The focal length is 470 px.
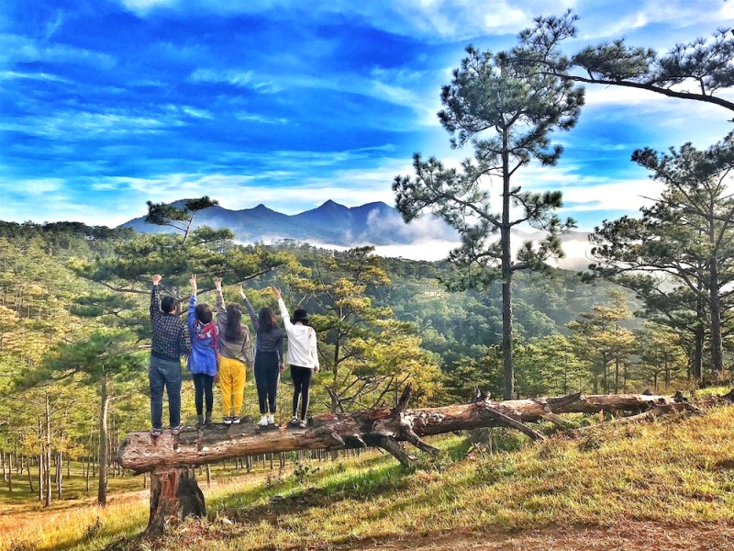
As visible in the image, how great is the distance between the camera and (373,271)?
70.9 ft

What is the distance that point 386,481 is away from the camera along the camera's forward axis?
7.29 meters

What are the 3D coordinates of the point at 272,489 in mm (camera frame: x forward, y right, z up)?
(8719, -1759, -3969)

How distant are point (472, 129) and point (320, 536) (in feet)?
41.4

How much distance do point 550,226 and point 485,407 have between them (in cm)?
691

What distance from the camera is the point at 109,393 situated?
22734 millimetres

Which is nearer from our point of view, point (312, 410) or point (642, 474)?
point (642, 474)

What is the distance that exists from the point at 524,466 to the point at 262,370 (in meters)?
3.93

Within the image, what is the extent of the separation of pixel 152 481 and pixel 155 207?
15401mm

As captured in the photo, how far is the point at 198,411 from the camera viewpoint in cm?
725

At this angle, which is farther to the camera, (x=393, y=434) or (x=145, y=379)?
(x=145, y=379)

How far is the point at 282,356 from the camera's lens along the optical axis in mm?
7102

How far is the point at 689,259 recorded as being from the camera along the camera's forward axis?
1786cm

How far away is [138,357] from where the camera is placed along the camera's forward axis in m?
18.1

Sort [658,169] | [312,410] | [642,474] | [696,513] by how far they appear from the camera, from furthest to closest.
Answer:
[312,410] → [658,169] → [642,474] → [696,513]

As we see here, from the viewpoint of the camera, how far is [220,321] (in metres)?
7.15

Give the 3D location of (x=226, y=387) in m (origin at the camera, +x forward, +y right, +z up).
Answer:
(7.15, -2.14, -1.69)

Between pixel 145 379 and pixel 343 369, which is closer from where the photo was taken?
pixel 145 379

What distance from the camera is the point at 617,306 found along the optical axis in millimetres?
44125

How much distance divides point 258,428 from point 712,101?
39.1ft

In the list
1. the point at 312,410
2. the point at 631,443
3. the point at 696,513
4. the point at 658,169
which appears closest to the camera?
the point at 696,513

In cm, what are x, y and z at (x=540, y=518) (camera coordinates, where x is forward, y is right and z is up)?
(467, 173, -241)

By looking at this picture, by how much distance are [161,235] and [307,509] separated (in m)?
16.6
